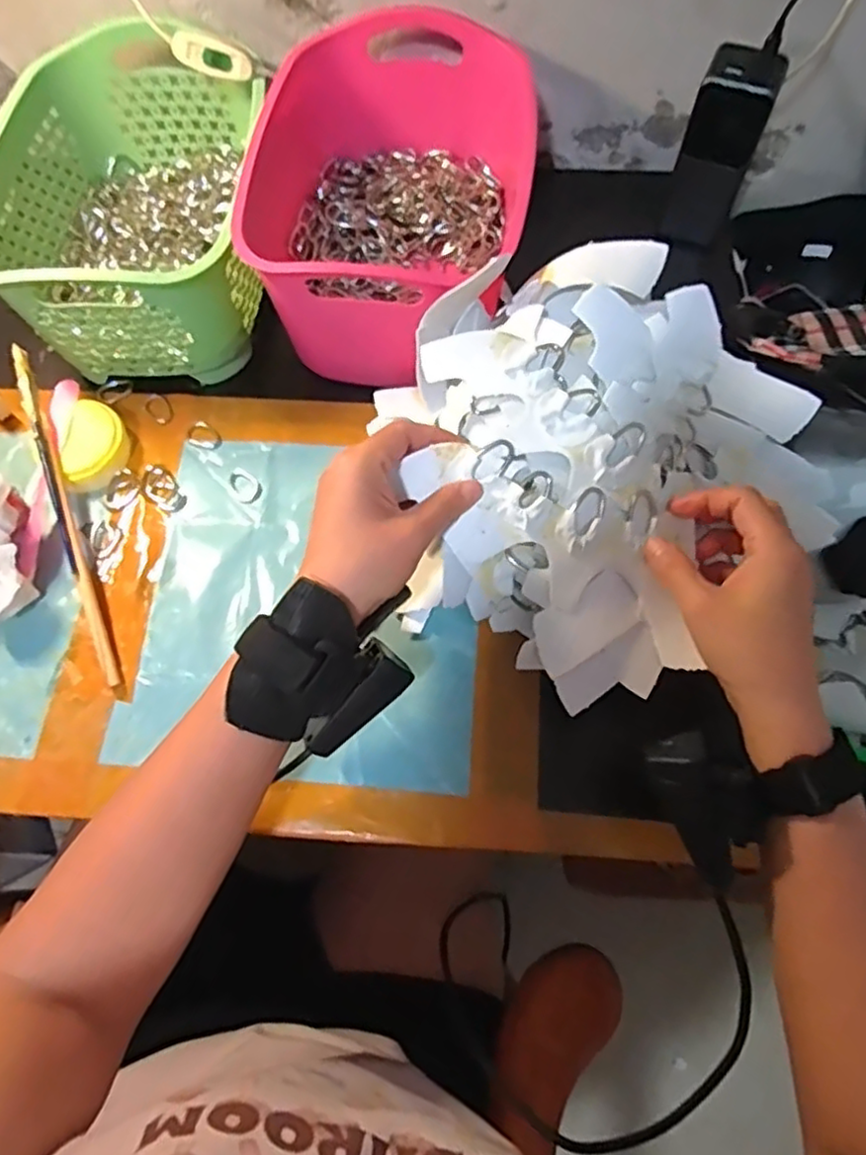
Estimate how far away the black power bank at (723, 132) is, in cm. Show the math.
Opposite edges: (755, 47), (677, 244)
Real span ≈ 17.0 cm
Span in pixels = sqrt((755 - 677)^2 + (244 - 47)^2) = 212 px
Focal length ≈ 670 px
Distance from the camera = focal length * real span / span in pixels = 670 * 17.0 / 212 = 53.7 cm
